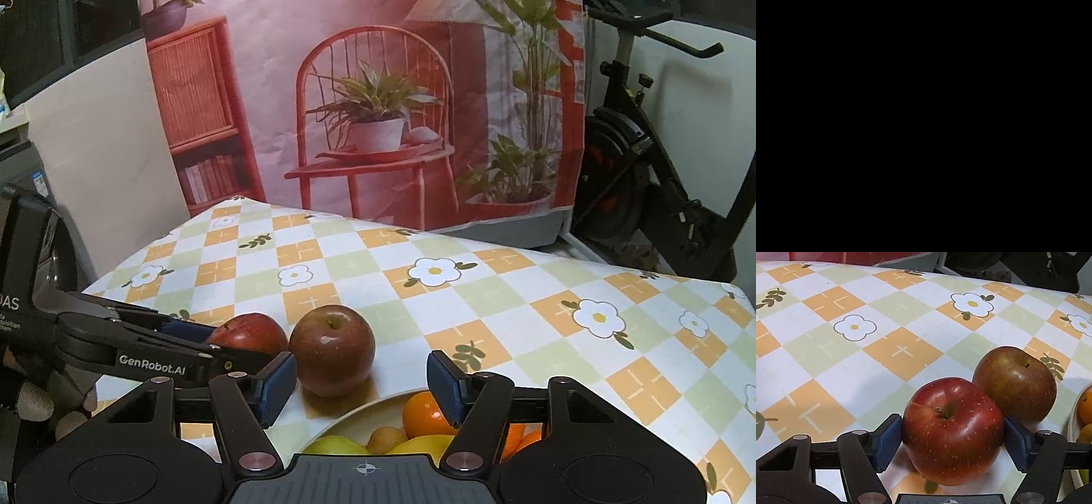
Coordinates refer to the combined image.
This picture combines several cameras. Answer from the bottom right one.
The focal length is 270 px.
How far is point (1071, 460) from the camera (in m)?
0.093
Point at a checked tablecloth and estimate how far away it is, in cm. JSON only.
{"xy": [813, 336], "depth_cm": 23.5}
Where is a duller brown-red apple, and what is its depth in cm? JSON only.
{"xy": [1014, 386], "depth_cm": 17.7}
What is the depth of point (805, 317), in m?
0.253
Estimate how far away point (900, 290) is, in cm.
32.9
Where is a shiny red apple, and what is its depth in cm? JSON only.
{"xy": [953, 433], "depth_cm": 12.6}
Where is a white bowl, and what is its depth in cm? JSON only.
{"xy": [1073, 419], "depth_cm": 20.4}
